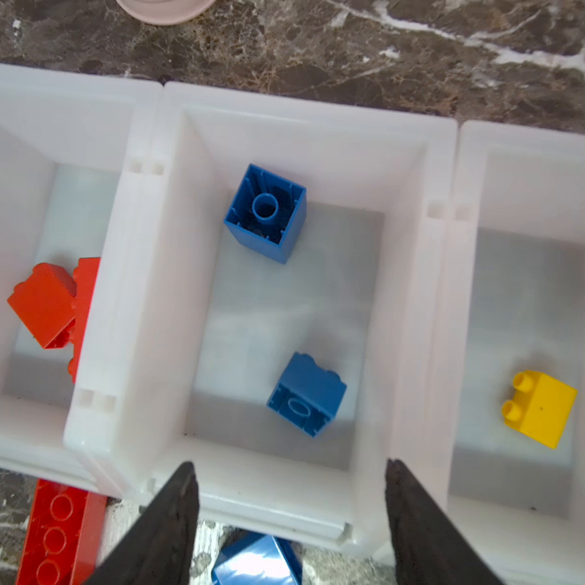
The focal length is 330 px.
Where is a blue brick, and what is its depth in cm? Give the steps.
Position in the image: (251, 561)
Opposite edges: (217, 558), (297, 558)
Apparent size = 297 - 217 = 80 px
Physical size ≈ 4.4 cm
Depth = focal length · physical size / apparent size = 330 · 4.4 / 80 = 18.2 cm
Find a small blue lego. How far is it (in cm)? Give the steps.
Position in the image: (306, 397)
Opposite edges: (280, 376), (336, 413)
Apparent size = √((336 - 280)² + (413 - 376)²) = 67 px
Physical size ≈ 3.3 cm
Depth = focal length · physical size / apparent size = 330 · 3.3 / 67 = 16.3 cm
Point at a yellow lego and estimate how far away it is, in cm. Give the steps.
Position in the image: (537, 411)
Opposite edges: (525, 434), (551, 377)
Apparent size = √((551 - 525)² + (434 - 377)²) = 63 px
Physical size ≈ 3.1 cm
Depth = focal length · physical size / apparent size = 330 · 3.1 / 63 = 16.2 cm
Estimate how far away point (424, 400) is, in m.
0.117
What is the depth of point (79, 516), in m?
0.180
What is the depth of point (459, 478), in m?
0.184
